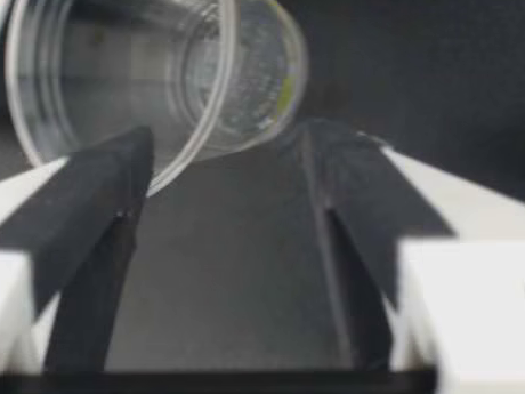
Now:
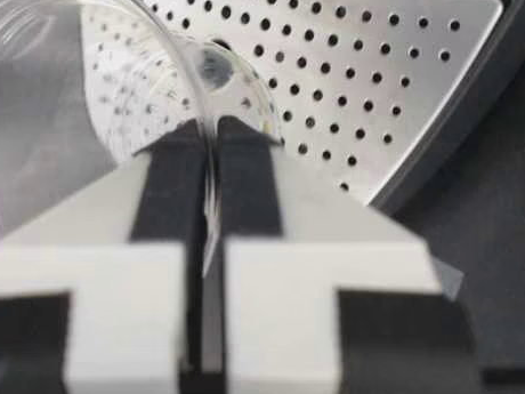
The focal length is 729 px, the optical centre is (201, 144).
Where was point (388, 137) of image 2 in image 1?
out of view
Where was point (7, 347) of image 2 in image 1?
on the gripper
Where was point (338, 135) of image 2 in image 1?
out of view
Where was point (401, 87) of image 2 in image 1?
out of view
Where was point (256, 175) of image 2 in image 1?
on the gripper
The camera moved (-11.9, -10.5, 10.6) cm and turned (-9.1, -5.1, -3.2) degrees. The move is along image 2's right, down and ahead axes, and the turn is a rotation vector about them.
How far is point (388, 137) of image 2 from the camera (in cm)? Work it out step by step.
Same point in image 1: out of view, so can't triangulate
Estimated depth ~ 21.3 cm
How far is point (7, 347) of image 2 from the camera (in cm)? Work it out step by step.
Same point in image 1: it moves with the camera, so can't triangulate
Estimated depth ~ 5.8 cm
